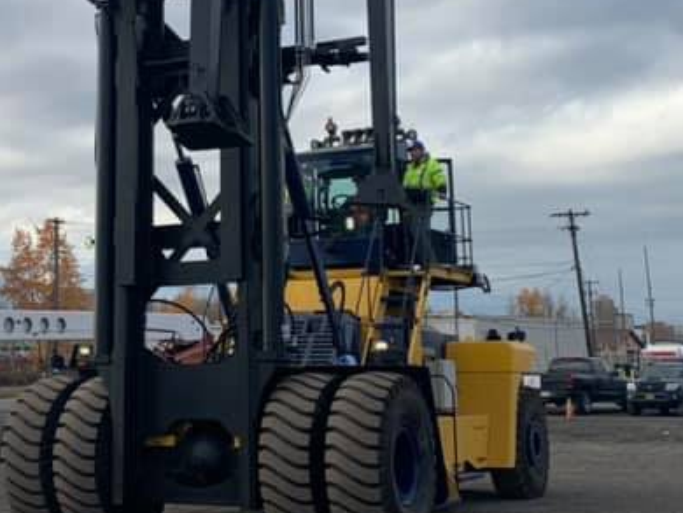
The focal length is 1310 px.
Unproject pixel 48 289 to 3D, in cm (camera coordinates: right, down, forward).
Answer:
(-1631, 189, 7224)

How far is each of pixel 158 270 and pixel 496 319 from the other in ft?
169

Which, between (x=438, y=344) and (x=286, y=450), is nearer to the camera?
(x=286, y=450)

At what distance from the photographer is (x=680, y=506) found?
13.8 meters

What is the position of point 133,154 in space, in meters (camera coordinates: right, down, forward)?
(-1.76, -0.86, 11.02)

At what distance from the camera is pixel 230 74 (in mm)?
10770

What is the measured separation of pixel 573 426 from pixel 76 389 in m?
22.1

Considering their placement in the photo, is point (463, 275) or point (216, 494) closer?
point (216, 494)

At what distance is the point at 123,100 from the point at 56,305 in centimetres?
6165

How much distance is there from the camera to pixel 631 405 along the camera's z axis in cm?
3662

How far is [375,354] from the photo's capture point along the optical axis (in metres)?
12.4

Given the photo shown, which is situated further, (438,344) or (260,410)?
(438,344)

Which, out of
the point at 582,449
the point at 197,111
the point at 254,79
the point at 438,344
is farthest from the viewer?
the point at 582,449

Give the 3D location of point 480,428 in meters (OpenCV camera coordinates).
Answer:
(1.42, 1.76, 14.13)

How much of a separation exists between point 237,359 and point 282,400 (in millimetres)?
561

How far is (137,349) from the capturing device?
10.9m

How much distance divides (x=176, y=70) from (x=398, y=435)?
356 centimetres

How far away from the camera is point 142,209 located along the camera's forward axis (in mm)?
11087

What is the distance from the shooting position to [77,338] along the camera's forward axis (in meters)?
24.9

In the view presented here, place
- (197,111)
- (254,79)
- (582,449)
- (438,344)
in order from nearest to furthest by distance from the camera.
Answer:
1. (197,111)
2. (254,79)
3. (438,344)
4. (582,449)

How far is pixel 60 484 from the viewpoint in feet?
35.5

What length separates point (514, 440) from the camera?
14404 mm

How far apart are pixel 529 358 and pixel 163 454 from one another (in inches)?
214
